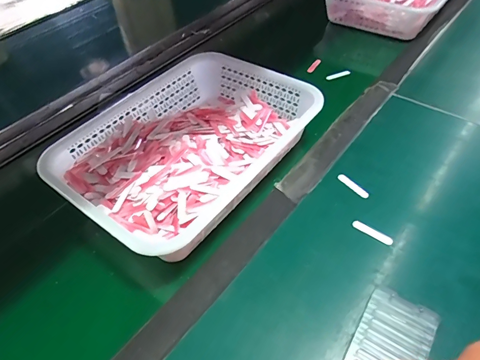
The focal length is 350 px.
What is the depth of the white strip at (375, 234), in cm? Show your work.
Edges: (352, 222), (392, 243)
True size ≈ 5.8 cm
Size in pixels = √((392 − 352)² + (243 − 222)²) = 45 px
Depth = focal length × true size ÷ size in pixels = 350 × 5.8 ÷ 45 = 45.1 cm
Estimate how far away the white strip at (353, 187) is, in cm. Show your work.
Edges: (338, 174), (368, 197)
True size ≈ 5.4 cm
Size in pixels = √((368 − 338)² + (197 − 174)²) = 38 px
Depth = focal length × true size ÷ size in pixels = 350 × 5.4 ÷ 38 = 49.7 cm
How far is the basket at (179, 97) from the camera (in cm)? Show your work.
Edges: (266, 68), (104, 230)
True size ≈ 34.5 cm
Size in pixels = √((266 − 104)² + (230 − 68)²) = 229 px
Depth = focal length × true size ÷ size in pixels = 350 × 34.5 ÷ 229 = 52.7 cm
